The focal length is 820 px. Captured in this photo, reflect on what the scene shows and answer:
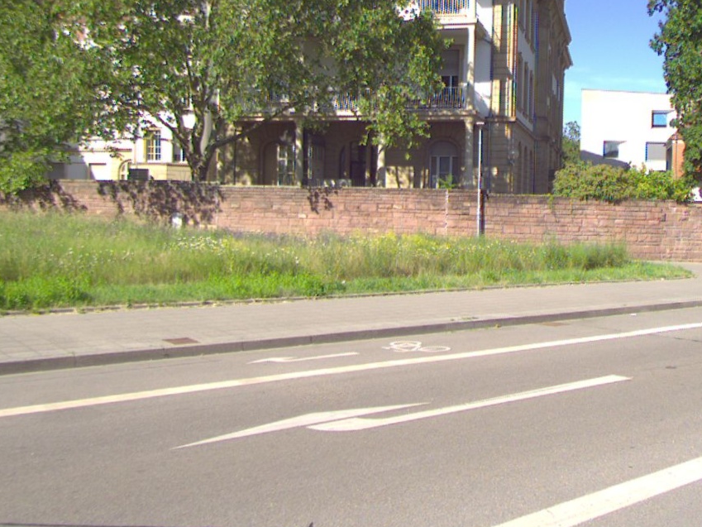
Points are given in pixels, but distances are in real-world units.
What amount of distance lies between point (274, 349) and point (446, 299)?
5251 mm

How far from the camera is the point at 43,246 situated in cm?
1398

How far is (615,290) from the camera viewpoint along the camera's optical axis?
663 inches

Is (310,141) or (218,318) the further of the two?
(310,141)

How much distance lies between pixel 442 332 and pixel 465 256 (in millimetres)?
7968

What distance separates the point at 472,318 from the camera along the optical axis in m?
12.5

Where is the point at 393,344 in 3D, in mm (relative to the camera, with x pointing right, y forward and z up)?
(567, 10519, -989)

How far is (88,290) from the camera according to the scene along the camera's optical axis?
481 inches

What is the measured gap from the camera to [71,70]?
92.9 ft

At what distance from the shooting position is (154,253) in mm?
15575

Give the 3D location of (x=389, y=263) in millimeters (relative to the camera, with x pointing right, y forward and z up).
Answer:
(859, 17846, 2)

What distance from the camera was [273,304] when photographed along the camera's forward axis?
1307 cm

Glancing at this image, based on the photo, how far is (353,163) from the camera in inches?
1865

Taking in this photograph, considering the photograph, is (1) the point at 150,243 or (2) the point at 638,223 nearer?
(1) the point at 150,243

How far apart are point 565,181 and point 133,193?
1727 centimetres

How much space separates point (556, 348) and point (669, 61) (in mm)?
32996

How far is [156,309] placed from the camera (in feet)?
39.5

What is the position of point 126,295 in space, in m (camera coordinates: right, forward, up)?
(-3.31, 12.44, -0.45)

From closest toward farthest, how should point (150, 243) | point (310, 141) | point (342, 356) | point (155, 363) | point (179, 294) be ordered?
point (155, 363)
point (342, 356)
point (179, 294)
point (150, 243)
point (310, 141)

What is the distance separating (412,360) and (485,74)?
114ft

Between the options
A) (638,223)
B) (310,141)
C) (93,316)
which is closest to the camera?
(93,316)

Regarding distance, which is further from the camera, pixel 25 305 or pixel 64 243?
pixel 64 243

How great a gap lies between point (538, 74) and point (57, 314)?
45.3 m
